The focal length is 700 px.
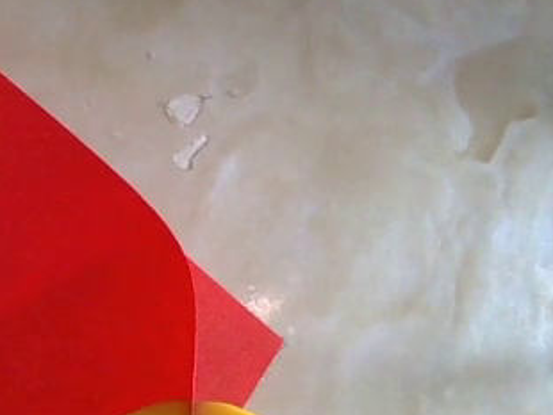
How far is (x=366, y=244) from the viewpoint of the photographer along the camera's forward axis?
0.177 meters

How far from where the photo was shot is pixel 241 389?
0.149 metres

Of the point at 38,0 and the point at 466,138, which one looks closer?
the point at 38,0

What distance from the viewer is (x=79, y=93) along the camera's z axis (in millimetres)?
143

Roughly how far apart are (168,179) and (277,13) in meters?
0.054

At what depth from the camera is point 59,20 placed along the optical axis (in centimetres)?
14.3

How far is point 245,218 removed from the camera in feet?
0.524

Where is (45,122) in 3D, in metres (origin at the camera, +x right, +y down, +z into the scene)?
(-0.047, -0.017, 0.137)

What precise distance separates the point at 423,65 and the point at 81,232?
11.1 cm

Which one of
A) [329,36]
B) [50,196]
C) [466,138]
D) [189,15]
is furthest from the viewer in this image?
[466,138]

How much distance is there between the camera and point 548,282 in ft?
0.687

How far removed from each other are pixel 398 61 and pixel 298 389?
3.60 inches

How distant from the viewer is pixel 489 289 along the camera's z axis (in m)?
0.196

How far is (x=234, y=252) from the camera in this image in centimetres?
15.7

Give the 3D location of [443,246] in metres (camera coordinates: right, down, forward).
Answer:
(0.043, 0.010, 0.190)

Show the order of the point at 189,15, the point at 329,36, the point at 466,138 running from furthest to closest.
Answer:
1. the point at 466,138
2. the point at 329,36
3. the point at 189,15

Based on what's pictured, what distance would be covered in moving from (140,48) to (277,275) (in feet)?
0.196

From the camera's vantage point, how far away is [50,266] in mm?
130

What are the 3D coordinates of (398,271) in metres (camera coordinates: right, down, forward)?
(0.030, 0.016, 0.181)

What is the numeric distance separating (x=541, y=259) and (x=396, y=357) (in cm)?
6.1

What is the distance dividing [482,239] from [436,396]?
4.5 cm

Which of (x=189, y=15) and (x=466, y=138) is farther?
(x=466, y=138)

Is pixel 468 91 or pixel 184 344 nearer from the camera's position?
pixel 184 344
